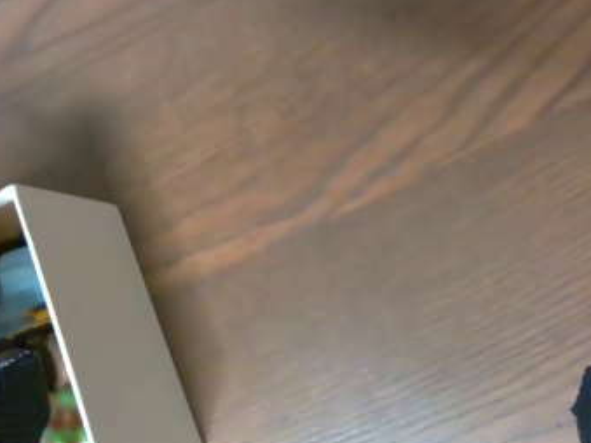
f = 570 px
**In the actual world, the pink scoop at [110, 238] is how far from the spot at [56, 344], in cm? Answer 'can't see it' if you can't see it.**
can't see it

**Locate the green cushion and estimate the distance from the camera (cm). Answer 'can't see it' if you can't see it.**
can't see it

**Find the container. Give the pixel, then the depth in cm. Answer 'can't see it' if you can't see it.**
[110, 318], 35.0 cm

